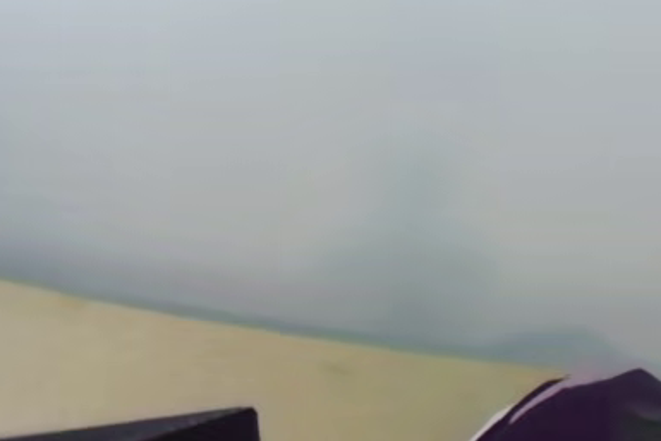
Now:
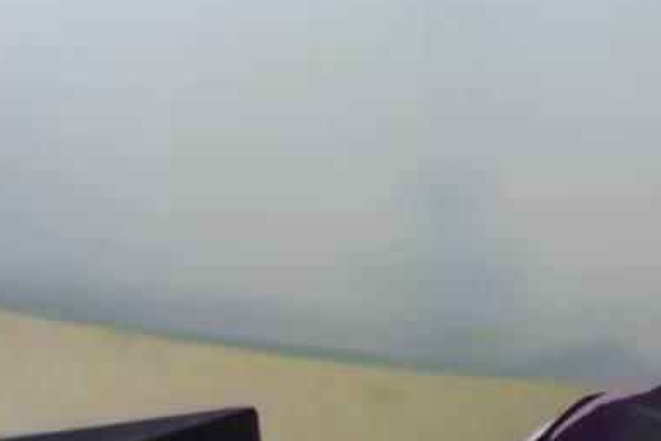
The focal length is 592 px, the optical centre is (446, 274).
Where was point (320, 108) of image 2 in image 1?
[286, 72]
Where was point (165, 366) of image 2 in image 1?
[120, 334]
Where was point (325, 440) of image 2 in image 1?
[279, 414]
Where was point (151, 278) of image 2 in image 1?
[110, 244]
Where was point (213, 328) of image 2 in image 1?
[171, 297]
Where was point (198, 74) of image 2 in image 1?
[164, 34]
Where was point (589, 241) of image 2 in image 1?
[558, 220]
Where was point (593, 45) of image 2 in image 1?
[570, 19]
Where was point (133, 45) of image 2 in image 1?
[100, 3]
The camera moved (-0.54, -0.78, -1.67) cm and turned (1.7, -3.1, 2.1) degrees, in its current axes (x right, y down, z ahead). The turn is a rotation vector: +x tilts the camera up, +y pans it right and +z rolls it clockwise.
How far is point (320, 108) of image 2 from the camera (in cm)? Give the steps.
Same point in image 1: (286, 72)
Lens distortion: too large to triangulate
Depth ≈ 52.3 cm
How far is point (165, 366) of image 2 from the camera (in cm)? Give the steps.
Same point in image 1: (120, 334)
Lens distortion: too large to triangulate
Depth ≈ 57.1 cm
